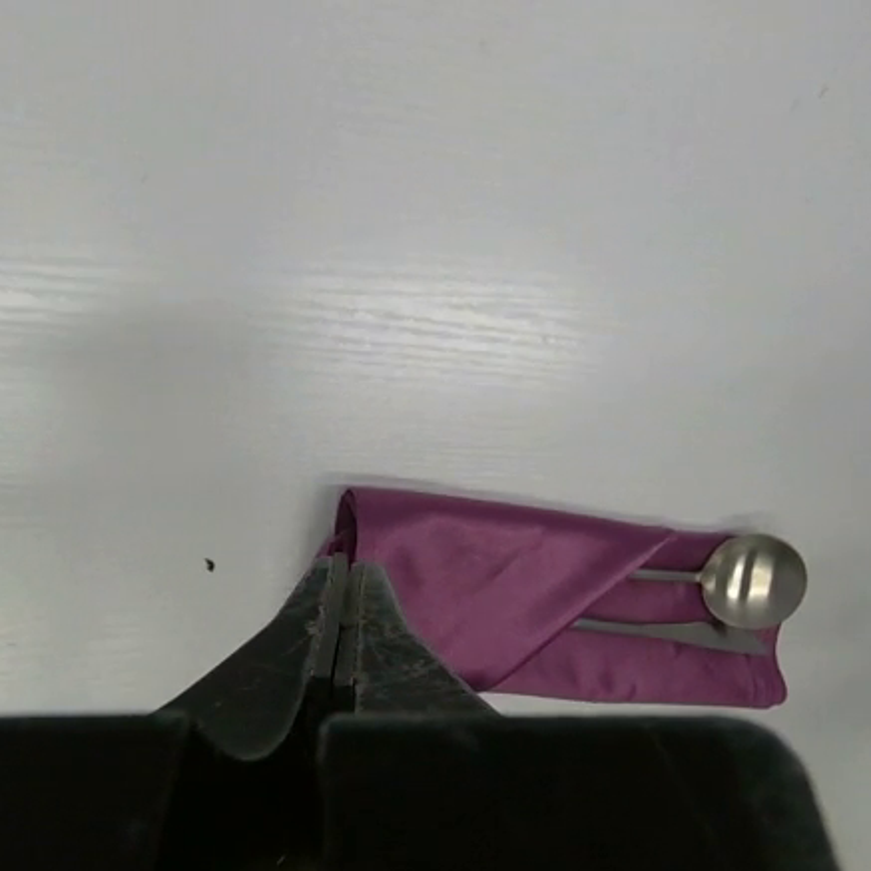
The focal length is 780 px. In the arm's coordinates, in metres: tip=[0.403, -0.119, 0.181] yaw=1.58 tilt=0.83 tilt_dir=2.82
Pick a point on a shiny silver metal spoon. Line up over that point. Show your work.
Shiny silver metal spoon: at (754, 579)
Going straight down, the gripper lands at: (221, 482)
Offset right in the image ≈ 0.253 m
Offset up in the image ≈ -0.056 m
Image right, in the arm's axes = (cos(yaw), sin(yaw)) = (cos(1.58), sin(1.58)) = (-0.009, 1.000)
Image up, in the arm's axes = (-sin(yaw), cos(yaw)) = (-1.000, -0.009)
Move = offset right * image right + offset up * image up = 0.253 * (-0.009, 1.000) + (-0.056) * (-1.000, -0.009) = (0.054, 0.254) m
Goal = tip + move = (0.403, -0.119) + (0.054, 0.254) = (0.457, 0.135) m
Distance to move = sqrt(0.054^2 + 0.254^2) = 0.260 m
Lined up before the move (within 0.02 m)? 0.260 >= 0.02, so no
